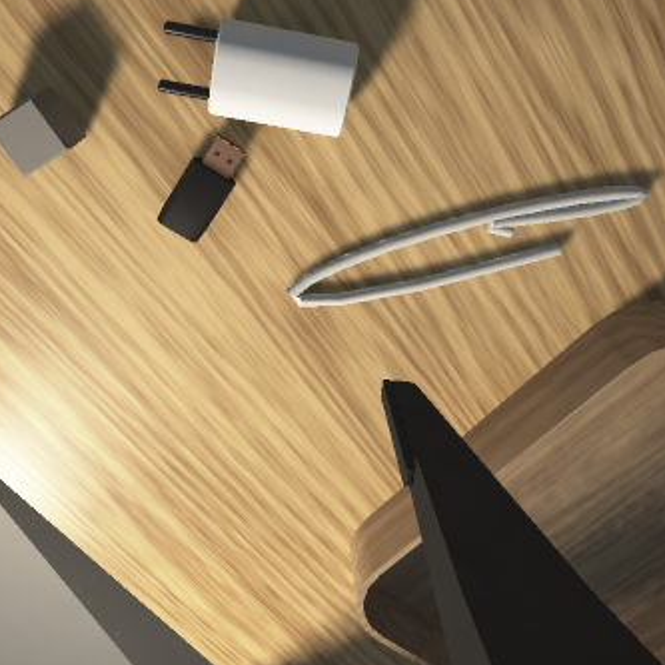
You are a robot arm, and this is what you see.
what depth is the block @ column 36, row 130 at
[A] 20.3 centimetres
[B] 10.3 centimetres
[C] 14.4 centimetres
A
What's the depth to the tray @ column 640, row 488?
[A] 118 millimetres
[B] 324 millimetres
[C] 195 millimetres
B
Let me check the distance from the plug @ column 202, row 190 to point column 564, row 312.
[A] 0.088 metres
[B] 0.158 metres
B
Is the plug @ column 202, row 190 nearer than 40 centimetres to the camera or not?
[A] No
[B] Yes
B
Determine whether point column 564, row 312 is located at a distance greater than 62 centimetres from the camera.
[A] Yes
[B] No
B
